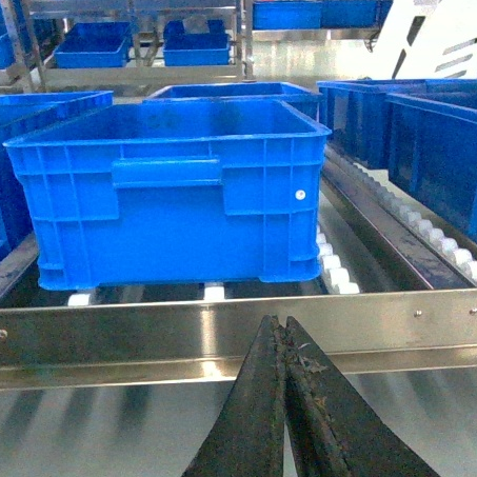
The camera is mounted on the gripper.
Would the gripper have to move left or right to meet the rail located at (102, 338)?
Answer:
I'd say left.
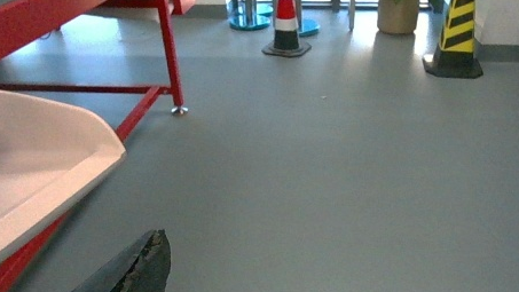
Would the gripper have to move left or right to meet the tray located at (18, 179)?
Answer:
I'd say left.
